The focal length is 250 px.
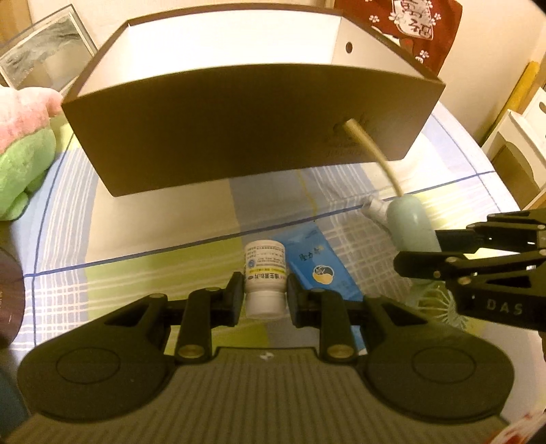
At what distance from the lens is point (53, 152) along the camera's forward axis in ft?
0.747

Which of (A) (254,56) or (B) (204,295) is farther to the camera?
(A) (254,56)

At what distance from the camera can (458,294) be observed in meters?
0.099

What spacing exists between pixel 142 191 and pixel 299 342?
0.645 ft

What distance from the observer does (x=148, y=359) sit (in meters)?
0.053

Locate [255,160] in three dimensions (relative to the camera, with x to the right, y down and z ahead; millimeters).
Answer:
(-11, -53, 233)

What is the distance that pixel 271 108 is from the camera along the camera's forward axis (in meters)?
0.183

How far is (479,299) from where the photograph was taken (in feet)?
0.278

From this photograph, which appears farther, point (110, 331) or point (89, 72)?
point (89, 72)

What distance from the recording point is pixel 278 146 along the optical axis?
0.730 feet

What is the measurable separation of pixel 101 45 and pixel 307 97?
48.9 cm

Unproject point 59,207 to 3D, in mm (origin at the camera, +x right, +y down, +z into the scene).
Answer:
(-227, -11, 212)

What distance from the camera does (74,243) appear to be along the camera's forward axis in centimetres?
19.6

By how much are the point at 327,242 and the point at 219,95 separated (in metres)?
0.148

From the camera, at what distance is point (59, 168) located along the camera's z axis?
238 mm

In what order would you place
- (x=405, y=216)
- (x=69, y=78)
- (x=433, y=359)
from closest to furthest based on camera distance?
(x=433, y=359)
(x=405, y=216)
(x=69, y=78)

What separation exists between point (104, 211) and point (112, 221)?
1.7 centimetres

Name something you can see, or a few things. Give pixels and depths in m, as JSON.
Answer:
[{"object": "fan", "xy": [411, 222], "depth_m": 0.157}, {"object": "small white medicine bottle", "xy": [264, 273], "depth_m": 0.145}]
